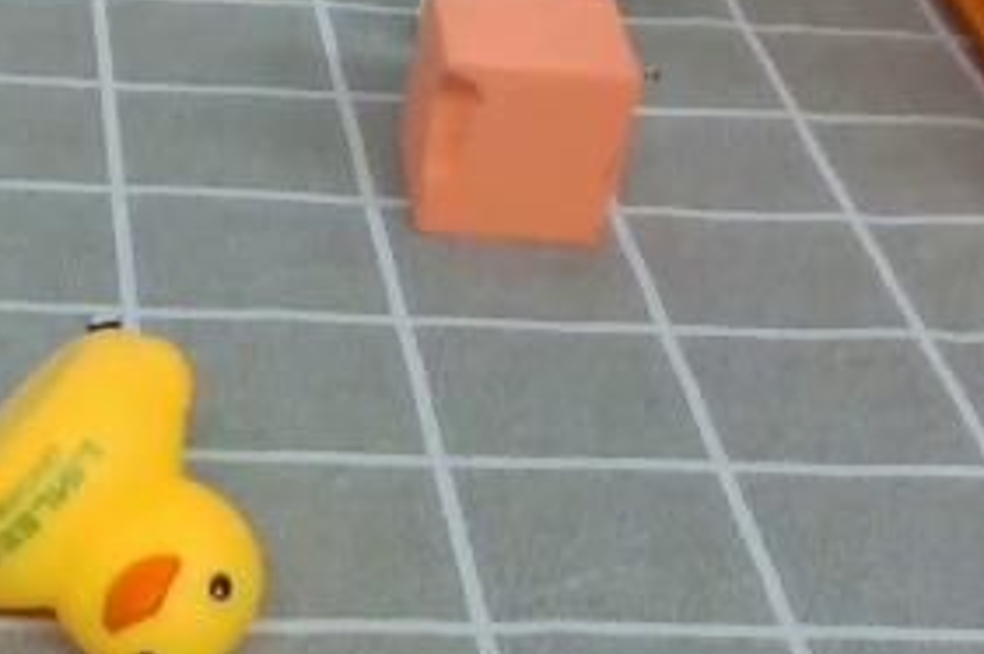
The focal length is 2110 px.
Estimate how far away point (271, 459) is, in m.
0.35
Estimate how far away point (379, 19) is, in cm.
48.1
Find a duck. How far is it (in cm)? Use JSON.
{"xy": [68, 512], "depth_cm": 29.3}
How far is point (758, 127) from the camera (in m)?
0.46
